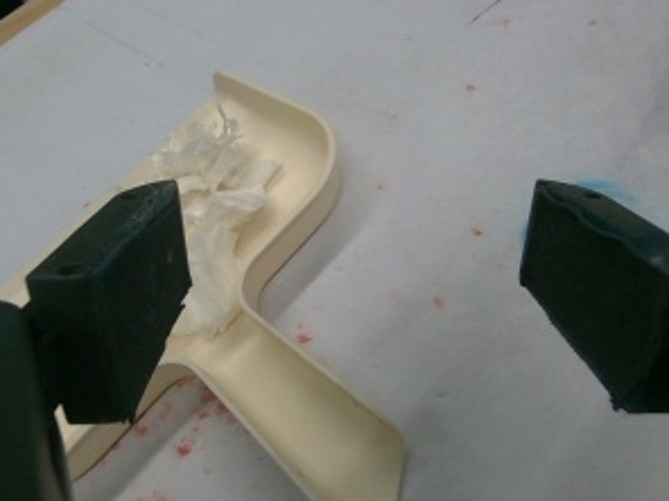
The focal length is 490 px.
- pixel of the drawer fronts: no drawer fronts in this image
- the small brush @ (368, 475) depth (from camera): not in view
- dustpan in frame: true
